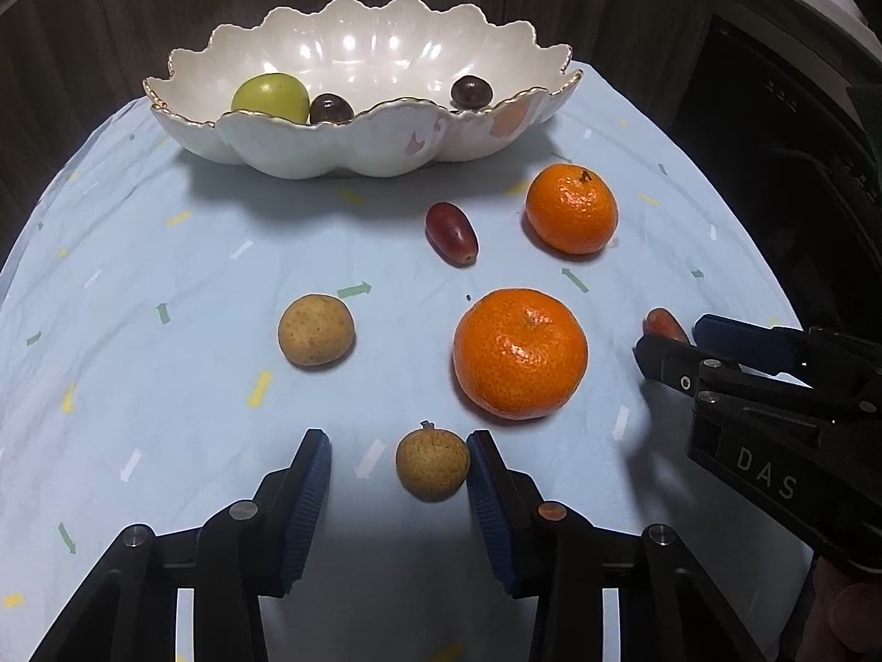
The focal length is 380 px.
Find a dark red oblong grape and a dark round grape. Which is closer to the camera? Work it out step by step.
Dark red oblong grape: at (448, 228), depth ≈ 16.2 cm
Dark round grape: at (471, 94), depth ≈ 21.9 cm
Compare the depths: 16.2 < 21.9
Answer: dark red oblong grape
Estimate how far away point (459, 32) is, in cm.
24.6
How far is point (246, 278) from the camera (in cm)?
16.1
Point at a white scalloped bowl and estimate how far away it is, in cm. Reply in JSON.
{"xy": [396, 60], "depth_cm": 26.9}
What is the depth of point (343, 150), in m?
0.144
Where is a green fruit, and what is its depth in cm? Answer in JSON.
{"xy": [276, 94], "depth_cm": 17.3}
